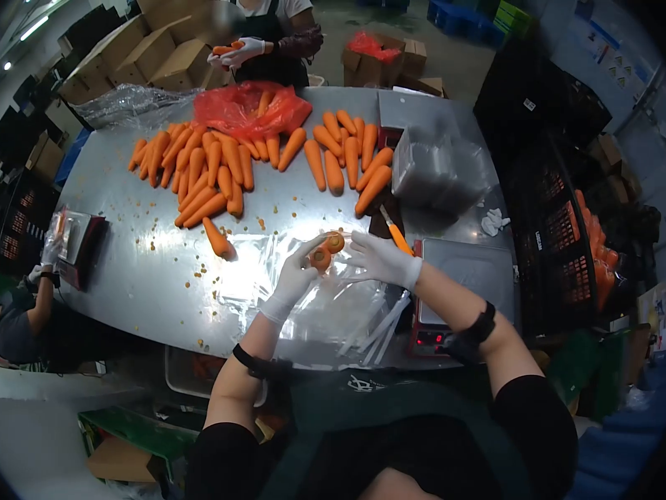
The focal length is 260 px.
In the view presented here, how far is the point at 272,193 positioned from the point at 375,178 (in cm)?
33.0

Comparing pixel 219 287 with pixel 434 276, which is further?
pixel 219 287

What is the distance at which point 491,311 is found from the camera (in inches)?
13.91

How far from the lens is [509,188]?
91.4cm

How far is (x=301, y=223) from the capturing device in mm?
760

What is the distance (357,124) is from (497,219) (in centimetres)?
60.3

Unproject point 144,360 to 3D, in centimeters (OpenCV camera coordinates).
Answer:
(-104.5, 62.8, 104.2)

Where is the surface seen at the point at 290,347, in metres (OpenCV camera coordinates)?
(-0.110, 0.257, 0.636)

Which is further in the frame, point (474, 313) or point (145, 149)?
point (145, 149)

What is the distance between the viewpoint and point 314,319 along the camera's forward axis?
26.05 inches

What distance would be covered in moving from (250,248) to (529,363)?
734mm

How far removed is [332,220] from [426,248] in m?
0.29

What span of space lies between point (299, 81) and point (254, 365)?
1202 millimetres

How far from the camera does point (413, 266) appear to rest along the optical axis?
0.40 meters

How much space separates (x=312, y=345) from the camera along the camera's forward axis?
25.13 inches

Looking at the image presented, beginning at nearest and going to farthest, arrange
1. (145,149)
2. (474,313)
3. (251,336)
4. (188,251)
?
(474,313), (251,336), (188,251), (145,149)

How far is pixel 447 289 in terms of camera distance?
37.2 cm

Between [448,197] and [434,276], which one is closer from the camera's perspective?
[434,276]

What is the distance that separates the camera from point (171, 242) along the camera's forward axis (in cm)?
74.5

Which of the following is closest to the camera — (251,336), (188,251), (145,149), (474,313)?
(474,313)

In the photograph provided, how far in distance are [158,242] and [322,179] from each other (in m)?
0.61

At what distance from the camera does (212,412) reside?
1.044ft

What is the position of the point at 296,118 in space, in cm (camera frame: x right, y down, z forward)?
(-13.2, -48.3, 84.7)
